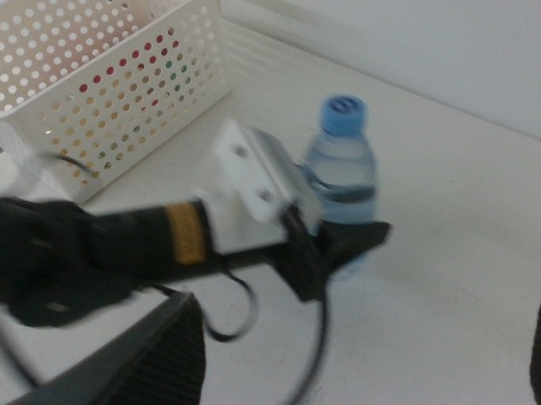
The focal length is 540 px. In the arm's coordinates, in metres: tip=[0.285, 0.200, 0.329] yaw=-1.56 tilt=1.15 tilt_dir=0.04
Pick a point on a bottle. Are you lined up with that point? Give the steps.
Bottle: pixel (340, 160)
Spot straight below the gripper: below the picture
Offset right in the picture ≈ -0.015 m
Offset up in the picture ≈ 0.217 m
Picture right, in the arm's axes = (cos(yaw), sin(yaw)) = (cos(-1.56), sin(-1.56)) = (0.011, -1.000)
Picture up, in the arm's axes = (-sin(yaw), cos(yaw)) = (1.000, 0.011)
Move = offset right × picture right + offset up × picture up = -0.015 × (0.011, -1.000) + 0.217 × (1.000, 0.011) = (0.217, 0.017) m
New position = tip + move = (0.285, 0.200) + (0.217, 0.017) = (0.502, 0.217) m
Distance to move = √(0.217² + 0.017²) = 0.218 m
Lined up (within 0.02 m)? 0.218 ≥ 0.02, so no
